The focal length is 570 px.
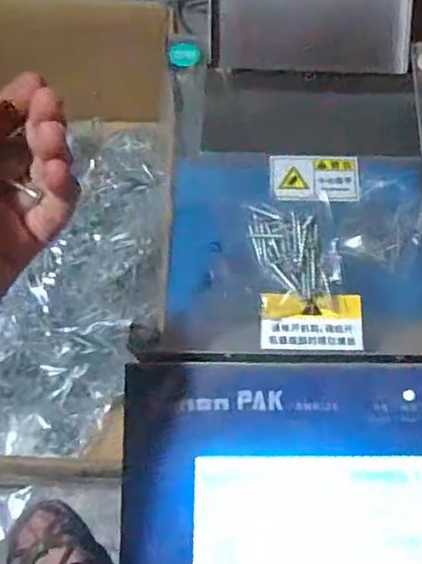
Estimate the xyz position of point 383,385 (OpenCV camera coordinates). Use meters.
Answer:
(0.118, 0.070, 0.377)

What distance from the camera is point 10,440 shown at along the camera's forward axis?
2.317ft

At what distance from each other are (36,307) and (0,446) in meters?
0.167

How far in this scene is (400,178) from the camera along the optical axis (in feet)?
1.648

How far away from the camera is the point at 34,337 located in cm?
69.4

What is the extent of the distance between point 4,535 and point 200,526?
40.7 cm

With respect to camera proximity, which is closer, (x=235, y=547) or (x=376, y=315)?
(x=235, y=547)

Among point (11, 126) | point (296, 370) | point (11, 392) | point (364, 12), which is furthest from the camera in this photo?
point (11, 392)

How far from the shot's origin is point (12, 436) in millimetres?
705

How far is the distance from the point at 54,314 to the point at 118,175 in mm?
198

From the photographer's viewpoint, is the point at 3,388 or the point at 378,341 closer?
the point at 378,341

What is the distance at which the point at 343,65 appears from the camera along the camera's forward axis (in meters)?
0.485

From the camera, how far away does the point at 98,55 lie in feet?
2.887

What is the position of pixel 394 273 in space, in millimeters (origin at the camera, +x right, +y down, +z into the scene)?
(166, -8, 496)

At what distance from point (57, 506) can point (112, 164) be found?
423 millimetres

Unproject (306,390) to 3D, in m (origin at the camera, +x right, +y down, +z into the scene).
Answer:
(0.065, 0.073, 0.381)

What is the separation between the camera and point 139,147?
31.85 inches

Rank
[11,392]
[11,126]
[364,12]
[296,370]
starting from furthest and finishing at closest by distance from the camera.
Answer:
[11,392]
[364,12]
[296,370]
[11,126]

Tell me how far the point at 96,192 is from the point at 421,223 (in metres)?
0.423

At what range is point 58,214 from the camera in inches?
11.67

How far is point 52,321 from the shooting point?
2.289 ft

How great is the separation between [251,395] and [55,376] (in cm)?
37.9

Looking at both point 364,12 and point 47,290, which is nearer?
point 364,12
